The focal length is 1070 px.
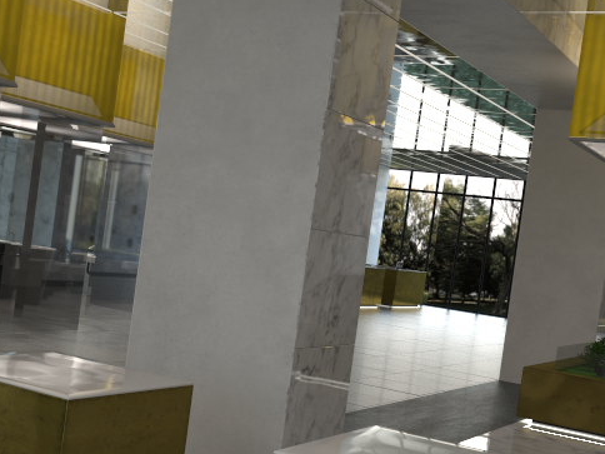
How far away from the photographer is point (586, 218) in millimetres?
21821

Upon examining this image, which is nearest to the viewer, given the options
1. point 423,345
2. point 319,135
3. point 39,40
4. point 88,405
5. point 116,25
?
point 88,405

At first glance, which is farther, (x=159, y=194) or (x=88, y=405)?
(x=159, y=194)

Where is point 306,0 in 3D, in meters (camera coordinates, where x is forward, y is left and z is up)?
(9.15, -0.02, 1.89)

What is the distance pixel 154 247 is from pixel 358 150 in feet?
6.54

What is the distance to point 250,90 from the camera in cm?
931

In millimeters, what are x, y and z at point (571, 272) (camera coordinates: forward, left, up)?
(21863, -4971, -870)

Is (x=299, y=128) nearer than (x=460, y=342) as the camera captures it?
Yes

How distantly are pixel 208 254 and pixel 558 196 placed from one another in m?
13.9

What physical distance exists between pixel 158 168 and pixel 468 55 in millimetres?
8724

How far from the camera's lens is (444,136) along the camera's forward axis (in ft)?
113

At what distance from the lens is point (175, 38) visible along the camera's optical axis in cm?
964

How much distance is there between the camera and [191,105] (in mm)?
9530

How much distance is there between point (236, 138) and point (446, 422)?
24.7 ft

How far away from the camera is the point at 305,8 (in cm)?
915

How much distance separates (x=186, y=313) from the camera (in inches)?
371

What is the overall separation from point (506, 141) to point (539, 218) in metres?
12.1

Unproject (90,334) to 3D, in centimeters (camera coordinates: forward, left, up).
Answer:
(1922, 386, -198)

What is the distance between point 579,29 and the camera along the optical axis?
56.0 feet

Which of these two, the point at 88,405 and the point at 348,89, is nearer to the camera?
the point at 88,405

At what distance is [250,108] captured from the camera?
929 cm

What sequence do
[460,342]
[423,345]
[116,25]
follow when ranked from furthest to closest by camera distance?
1. [460,342]
2. [423,345]
3. [116,25]

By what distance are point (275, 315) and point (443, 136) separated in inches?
1023
